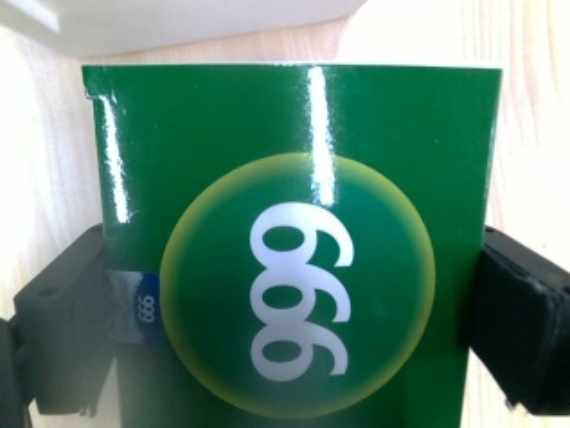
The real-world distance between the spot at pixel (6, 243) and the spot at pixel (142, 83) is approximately 18.2 cm.
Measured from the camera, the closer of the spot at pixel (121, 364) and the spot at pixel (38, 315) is the spot at pixel (38, 315).
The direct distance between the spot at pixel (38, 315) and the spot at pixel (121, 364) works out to 2.6 cm.
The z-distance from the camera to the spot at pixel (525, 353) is 7.3 cm.
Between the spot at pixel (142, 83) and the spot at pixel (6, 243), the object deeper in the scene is the spot at pixel (6, 243).
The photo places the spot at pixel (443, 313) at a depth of 8.4 cm.
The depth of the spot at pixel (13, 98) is 18.6 cm.
